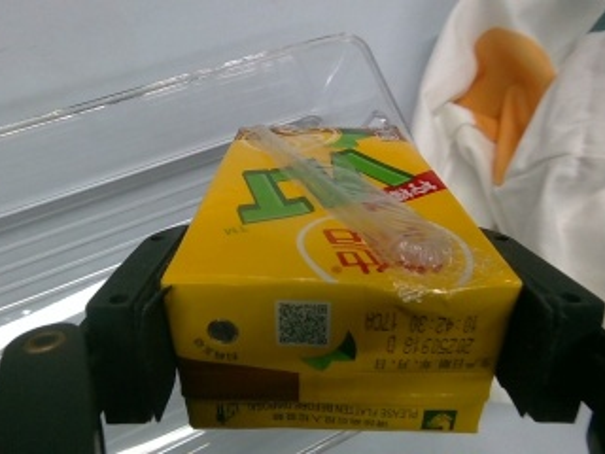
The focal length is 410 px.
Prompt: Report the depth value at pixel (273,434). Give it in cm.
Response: 22 centimeters

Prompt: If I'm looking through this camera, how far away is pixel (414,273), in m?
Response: 0.07 meters

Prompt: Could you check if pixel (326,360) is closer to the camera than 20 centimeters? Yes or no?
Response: Yes

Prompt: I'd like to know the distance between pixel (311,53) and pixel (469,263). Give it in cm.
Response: 23 centimeters

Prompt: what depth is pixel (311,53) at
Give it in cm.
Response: 27 centimeters

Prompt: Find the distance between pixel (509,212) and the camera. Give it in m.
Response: 0.23 meters

